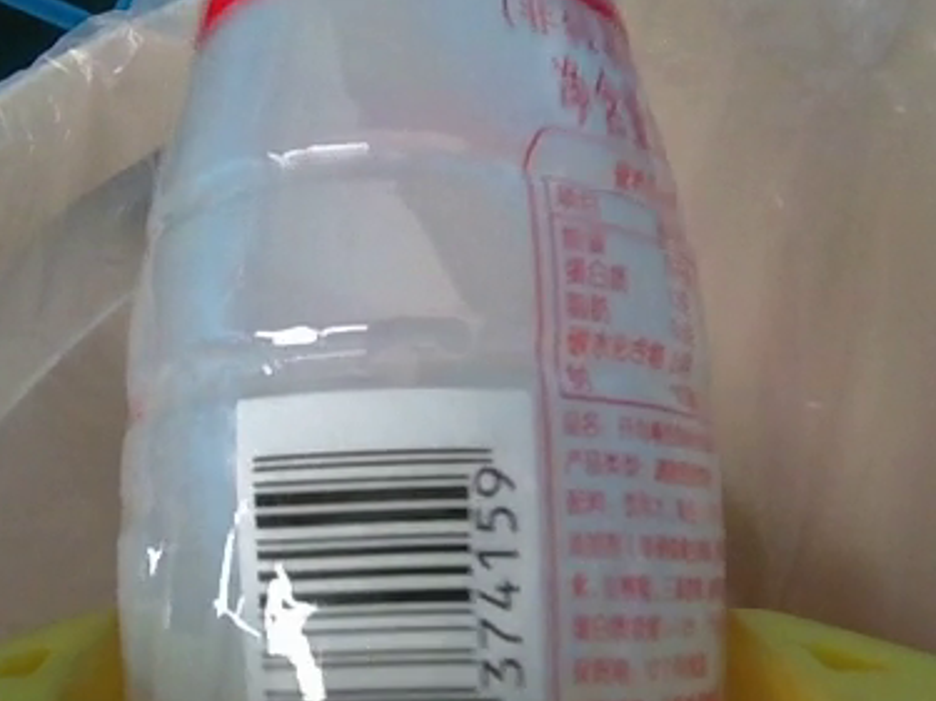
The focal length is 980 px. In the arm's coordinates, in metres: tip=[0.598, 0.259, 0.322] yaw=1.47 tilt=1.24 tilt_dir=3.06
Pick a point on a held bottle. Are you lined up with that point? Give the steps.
Held bottle: at (408, 442)
Spot straight below the gripper: (425, 662)
Gap right in the image ≈ 0.001 m
Gap up in the image ≈ 0.001 m
Image right, in the arm's axes = (cos(yaw), sin(yaw)) = (cos(1.47), sin(1.47)) = (0.101, 0.995)
Image up, in the arm's axes = (-sin(yaw), cos(yaw)) = (-0.995, 0.101)
Move = gap right × image right + gap up × image up = 0.001 × (0.101, 0.995) + 0.001 × (-0.995, 0.101) = (-0.001, 0.001) m
New position = tip + move = (0.598, 0.259) + (-0.001, 0.001) = (0.597, 0.260) m
Distance to move = √((-0.001)² + 0.001²) = 0.001 m
Lined up (within 0.02 m)? 0.001 < 0.02, so yes
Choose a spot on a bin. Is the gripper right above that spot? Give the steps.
Bin: at (907, 318)
Spot straight below the gripper: (425, 662)
Gap right in the image ≈ 0.098 m
Gap up in the image ≈ 0.099 m
Image right, in the arm's axes = (cos(yaw), sin(yaw)) = (cos(1.47), sin(1.47)) = (0.101, 0.995)
Image up, in the arm's axes = (-sin(yaw), cos(yaw)) = (-0.995, 0.101)
Move = gap right × image right + gap up × image up = 0.098 × (0.101, 0.995) + 0.099 × (-0.995, 0.101) = (-0.089, 0.108) m
New position = tip + move = (0.598, 0.259) + (-0.089, 0.108) = (0.509, 0.367) m
Distance to move = √((-0.089)² + 0.108²) = 0.140 m
Lined up (within 0.02 m)? 0.140 ≥ 0.02, so no
